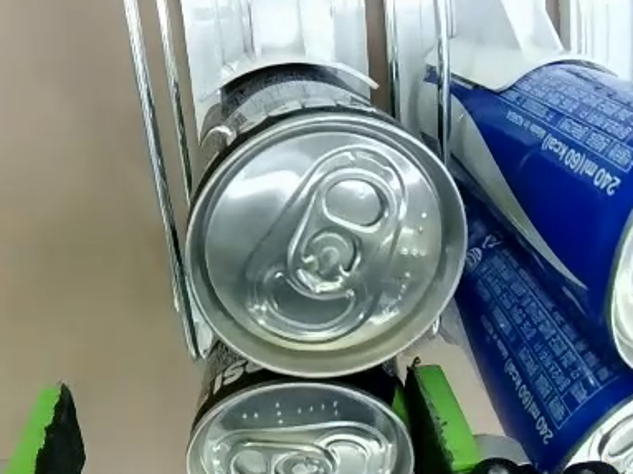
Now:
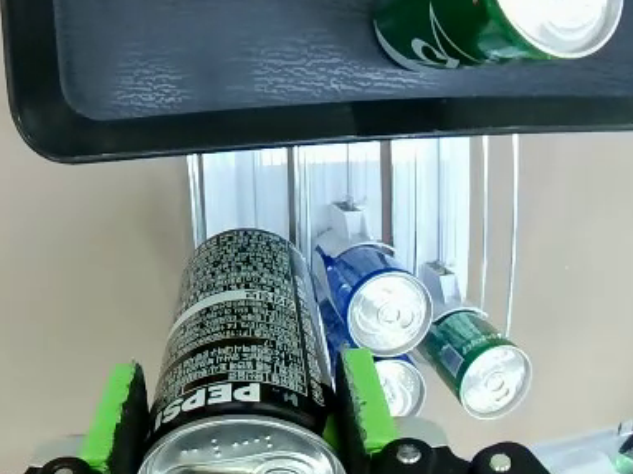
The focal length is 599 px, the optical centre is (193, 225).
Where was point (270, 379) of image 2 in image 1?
moved
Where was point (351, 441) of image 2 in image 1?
on the gripper
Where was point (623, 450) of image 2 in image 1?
out of view
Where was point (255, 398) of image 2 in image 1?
moved
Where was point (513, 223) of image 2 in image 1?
out of view
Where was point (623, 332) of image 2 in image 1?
out of view
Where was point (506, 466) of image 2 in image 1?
on the gripper
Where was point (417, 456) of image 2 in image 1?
on the gripper
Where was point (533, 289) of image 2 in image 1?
out of view
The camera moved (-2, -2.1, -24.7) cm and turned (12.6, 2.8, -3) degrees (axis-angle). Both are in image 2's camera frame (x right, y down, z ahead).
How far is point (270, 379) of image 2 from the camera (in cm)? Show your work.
Same point in image 1: it moved, so can't triangulate
Estimated depth ≈ 12.9 cm
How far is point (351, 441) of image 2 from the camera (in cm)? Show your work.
Same point in image 1: it moves with the camera, so can't triangulate
Estimated depth ≈ 12.0 cm
